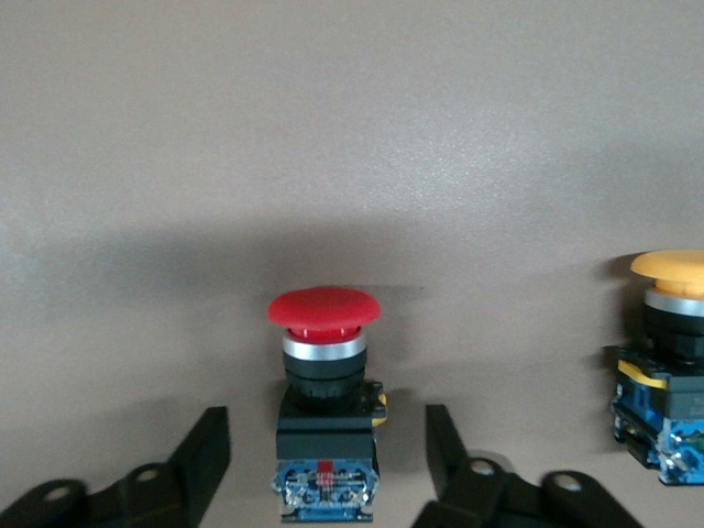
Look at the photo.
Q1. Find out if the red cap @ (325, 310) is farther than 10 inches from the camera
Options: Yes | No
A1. No

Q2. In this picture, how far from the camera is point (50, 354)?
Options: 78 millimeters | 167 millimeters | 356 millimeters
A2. 167 millimeters

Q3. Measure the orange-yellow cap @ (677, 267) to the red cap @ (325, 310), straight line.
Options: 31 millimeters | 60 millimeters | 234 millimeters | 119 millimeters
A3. 119 millimeters

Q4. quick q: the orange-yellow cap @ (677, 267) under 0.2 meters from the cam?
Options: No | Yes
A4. Yes

